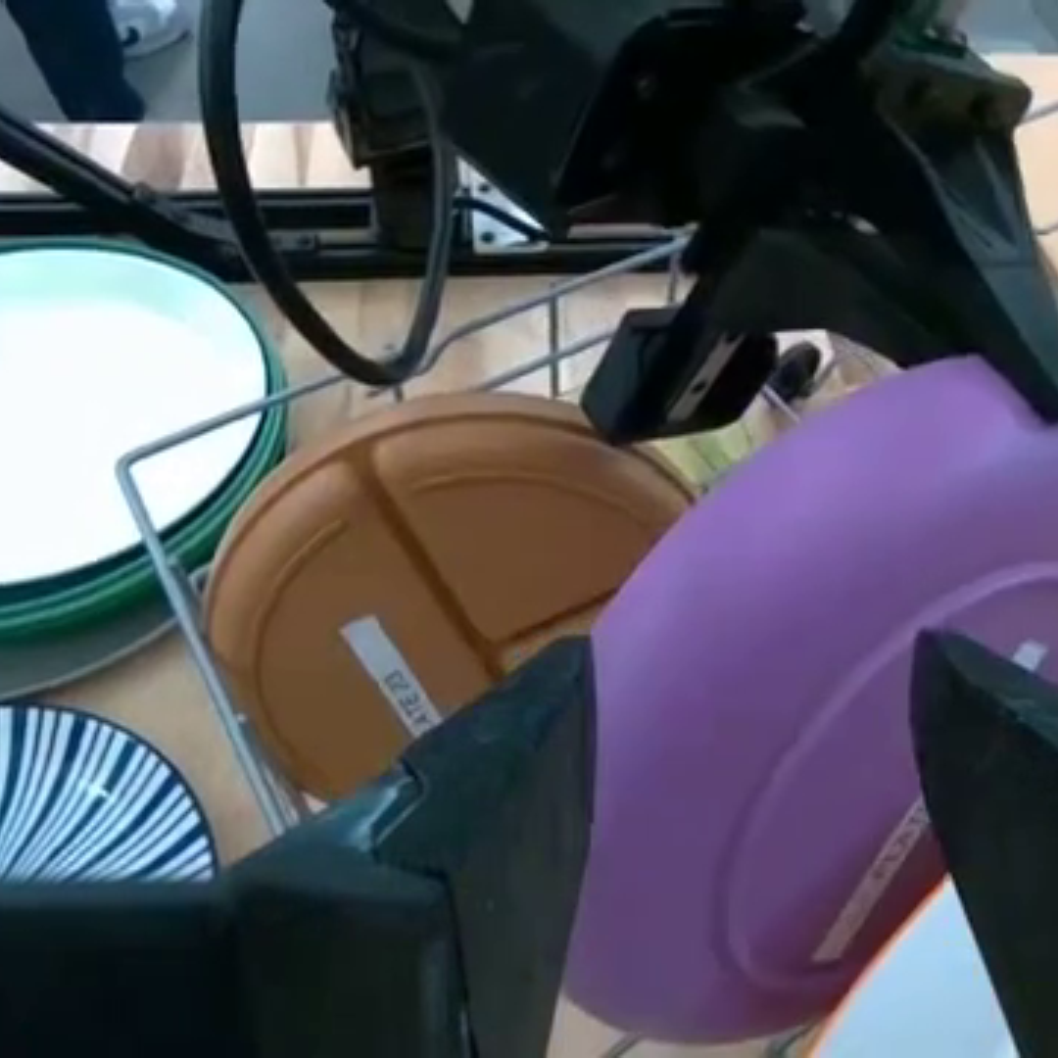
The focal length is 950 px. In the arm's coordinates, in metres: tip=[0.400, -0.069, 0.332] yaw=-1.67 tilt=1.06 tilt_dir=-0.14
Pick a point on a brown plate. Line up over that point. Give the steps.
Brown plate: pixel (436, 545)
Where the gripper would land: (668, 961)
Error right in the picture ≈ -0.071 m
Error up in the picture ≈ 0.135 m
Picture right, in the arm's axes = (cos(yaw), sin(yaw)) = (cos(-1.67), sin(-1.67)) = (-0.099, -0.995)
Picture up, in the arm's axes = (-sin(yaw), cos(yaw)) = (0.995, -0.099)
Move = error right × picture right + error up × picture up = -0.071 × (-0.099, -0.995) + 0.135 × (0.995, -0.099) = (0.141, 0.057) m
Goal = tip + move = (0.400, -0.069) + (0.141, 0.057) = (0.541, -0.012) m
Length of the move = √(0.141² + 0.057²) = 0.152 m
Already lined up (within 0.02 m)? 0.152 ≥ 0.02, so no
